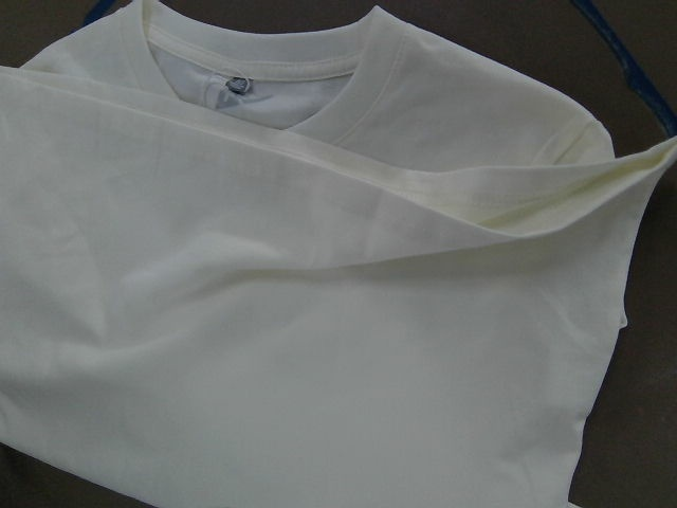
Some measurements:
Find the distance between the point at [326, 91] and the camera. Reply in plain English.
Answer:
I'd estimate 298 millimeters.
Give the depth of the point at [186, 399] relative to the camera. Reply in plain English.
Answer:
Close to 340 millimeters.
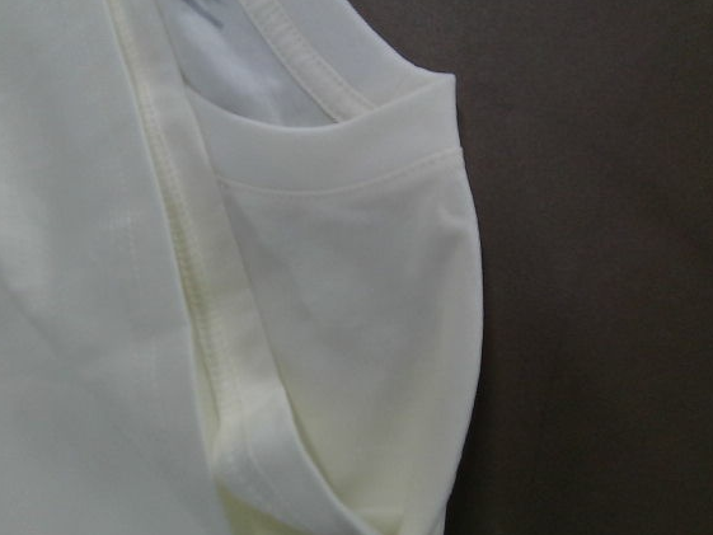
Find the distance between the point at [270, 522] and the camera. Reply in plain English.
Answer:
I'd estimate 174 millimeters.
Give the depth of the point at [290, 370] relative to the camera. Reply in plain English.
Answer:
Close to 180 millimeters.
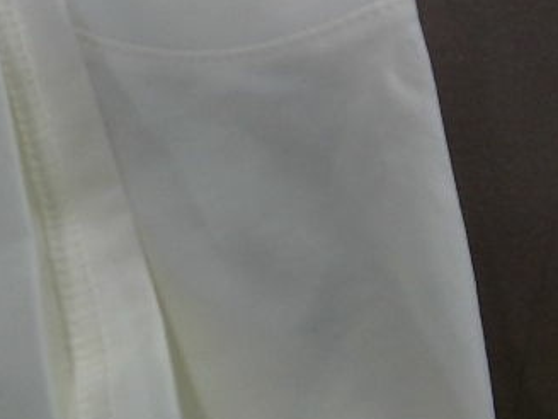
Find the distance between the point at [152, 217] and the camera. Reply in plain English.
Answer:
I'd estimate 180 millimeters.
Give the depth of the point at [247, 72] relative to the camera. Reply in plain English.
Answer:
Close to 177 millimeters.
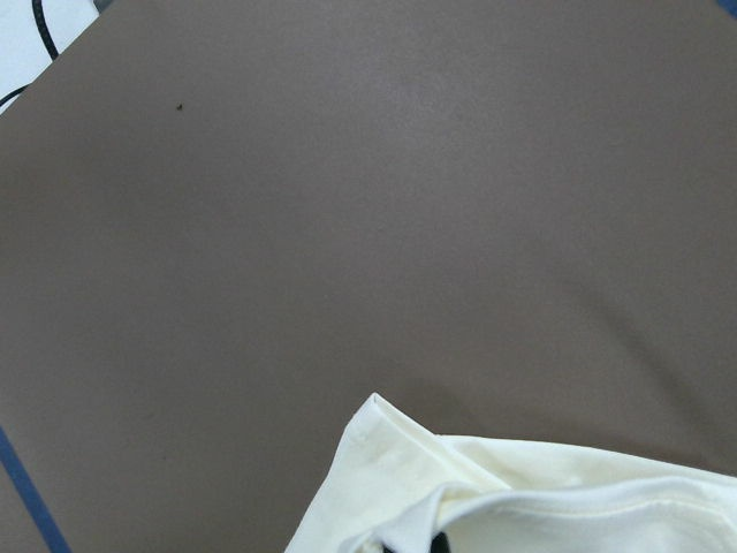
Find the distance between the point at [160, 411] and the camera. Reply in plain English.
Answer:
I'd estimate 264 millimeters.
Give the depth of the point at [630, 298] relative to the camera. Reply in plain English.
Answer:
Close to 220 millimeters.
